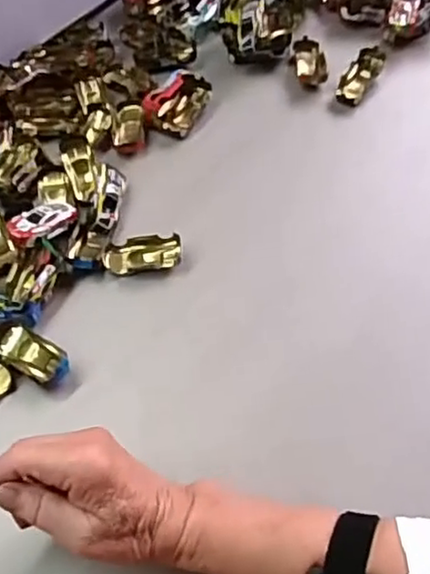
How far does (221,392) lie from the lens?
483mm

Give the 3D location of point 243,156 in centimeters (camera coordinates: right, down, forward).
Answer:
(2.5, -11.3, 59.2)

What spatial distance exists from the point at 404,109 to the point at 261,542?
16.99 inches

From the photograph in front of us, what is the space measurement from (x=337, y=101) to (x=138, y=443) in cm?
37.1

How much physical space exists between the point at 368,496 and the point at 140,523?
18.4cm

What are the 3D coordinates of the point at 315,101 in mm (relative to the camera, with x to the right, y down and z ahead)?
(93, -170, 632)

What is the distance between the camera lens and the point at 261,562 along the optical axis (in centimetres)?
33.4

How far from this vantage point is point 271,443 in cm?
47.0

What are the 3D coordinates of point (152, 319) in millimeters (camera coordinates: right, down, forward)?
(-50, 27, 504)

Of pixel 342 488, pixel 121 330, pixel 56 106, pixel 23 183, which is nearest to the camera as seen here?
pixel 342 488

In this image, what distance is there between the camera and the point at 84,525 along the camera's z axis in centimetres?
33.2

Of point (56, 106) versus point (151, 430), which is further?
point (56, 106)

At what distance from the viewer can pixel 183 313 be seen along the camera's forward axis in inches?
19.97

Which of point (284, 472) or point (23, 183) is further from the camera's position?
point (23, 183)

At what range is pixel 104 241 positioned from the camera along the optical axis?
544 mm

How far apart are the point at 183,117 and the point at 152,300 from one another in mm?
205

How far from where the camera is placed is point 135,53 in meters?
0.67

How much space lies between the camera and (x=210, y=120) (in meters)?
0.63

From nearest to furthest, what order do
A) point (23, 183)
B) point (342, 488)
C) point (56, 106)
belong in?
point (342, 488) < point (23, 183) < point (56, 106)

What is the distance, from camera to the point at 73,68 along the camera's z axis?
25.48 inches

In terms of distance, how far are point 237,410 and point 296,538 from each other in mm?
155

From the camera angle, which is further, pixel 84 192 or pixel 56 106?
pixel 56 106

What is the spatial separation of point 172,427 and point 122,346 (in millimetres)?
74
